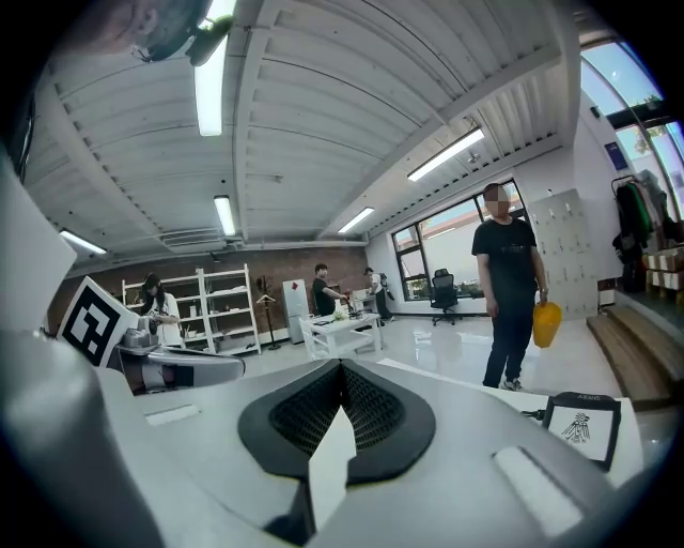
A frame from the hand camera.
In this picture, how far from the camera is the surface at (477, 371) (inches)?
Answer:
49.7 in.
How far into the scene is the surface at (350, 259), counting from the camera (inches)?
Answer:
208.3 in.
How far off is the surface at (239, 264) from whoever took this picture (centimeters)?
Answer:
366.2 cm.
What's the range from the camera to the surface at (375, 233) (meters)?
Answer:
5.086 m.
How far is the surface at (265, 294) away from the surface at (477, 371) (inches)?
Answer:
154.4 in.
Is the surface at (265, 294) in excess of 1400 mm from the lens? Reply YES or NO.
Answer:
YES.
